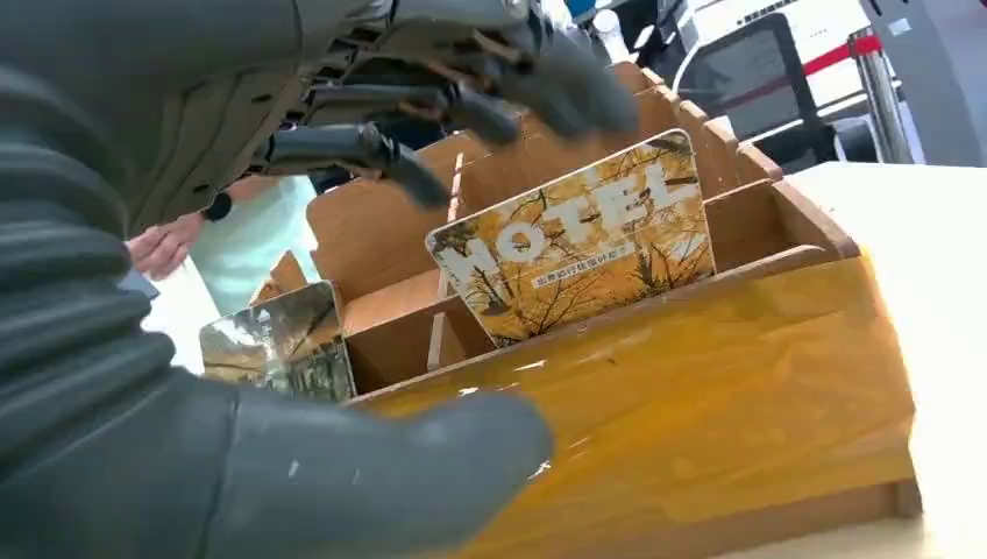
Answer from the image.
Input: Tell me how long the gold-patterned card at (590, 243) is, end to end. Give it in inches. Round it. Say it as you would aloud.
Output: Two inches
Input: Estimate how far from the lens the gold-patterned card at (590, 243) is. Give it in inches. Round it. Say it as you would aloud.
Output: Four inches
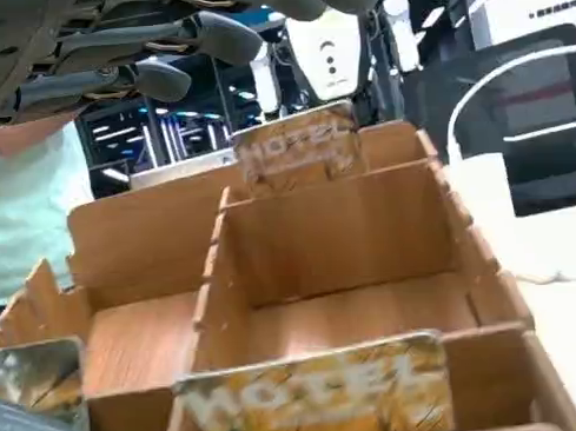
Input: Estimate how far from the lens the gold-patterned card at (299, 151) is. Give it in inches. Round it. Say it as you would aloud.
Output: Nine inches
